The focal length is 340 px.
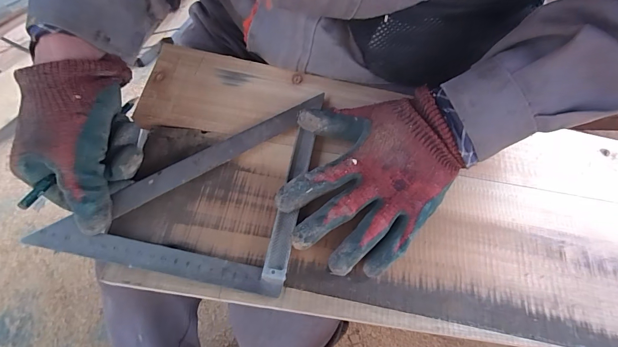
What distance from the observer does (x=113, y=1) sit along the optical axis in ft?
0.945

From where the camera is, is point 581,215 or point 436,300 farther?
point 581,215

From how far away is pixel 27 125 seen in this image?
10.00 inches

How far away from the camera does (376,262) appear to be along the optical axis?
0.936 ft

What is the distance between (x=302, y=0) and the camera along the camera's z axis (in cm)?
24.4

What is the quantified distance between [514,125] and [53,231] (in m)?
0.394

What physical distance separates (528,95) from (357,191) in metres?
0.159

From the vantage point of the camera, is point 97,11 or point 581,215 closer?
point 97,11

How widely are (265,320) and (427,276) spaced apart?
147 mm

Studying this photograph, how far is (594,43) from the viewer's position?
241 millimetres

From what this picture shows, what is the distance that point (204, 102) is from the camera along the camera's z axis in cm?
35.5

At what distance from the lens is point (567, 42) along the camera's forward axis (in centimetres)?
24.8

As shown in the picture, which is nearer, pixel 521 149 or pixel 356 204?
pixel 356 204

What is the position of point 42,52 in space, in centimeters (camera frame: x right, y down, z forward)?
(-20.5, -9.3, 26.1)

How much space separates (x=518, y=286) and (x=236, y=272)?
0.810 feet

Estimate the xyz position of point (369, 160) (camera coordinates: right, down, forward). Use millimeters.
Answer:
(53, -12, 298)

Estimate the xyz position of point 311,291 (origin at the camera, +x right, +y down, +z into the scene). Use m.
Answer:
(0.002, 0.099, 0.285)

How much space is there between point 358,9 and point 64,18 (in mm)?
227

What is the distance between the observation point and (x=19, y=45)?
4.379ft

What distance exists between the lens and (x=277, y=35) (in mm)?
349

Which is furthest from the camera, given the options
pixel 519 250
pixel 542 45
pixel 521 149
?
pixel 521 149

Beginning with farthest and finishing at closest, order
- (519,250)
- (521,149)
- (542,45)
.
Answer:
(521,149) > (519,250) > (542,45)

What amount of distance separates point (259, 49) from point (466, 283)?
308 mm
